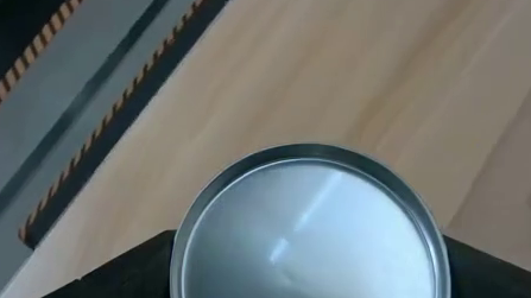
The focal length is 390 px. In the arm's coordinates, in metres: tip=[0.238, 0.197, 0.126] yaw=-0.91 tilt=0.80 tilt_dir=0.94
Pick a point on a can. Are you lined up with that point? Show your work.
Can: at (307, 274)
Spot straight below the gripper: (301, 247)
Offset right in the image ≈ 0.003 m
Offset up in the image ≈ -0.010 m
Image right, in the arm's axes = (cos(yaw), sin(yaw)) = (cos(-0.91), sin(-0.91)) = (0.614, -0.790)
Image up, in the arm's axes = (-sin(yaw), cos(yaw)) = (0.790, 0.614)
Move = offset right × image right + offset up × image up = 0.003 × (0.614, -0.790) + (-0.010) × (0.790, 0.614) = (-0.006, -0.009) m
Goal = tip + move = (0.238, 0.197) + (-0.006, -0.009) = (0.232, 0.188) m
Distance to move = √((-0.006)² + (-0.009)²) = 0.011 m
Lined up (within 0.02 m)? 0.011 < 0.02, so yes
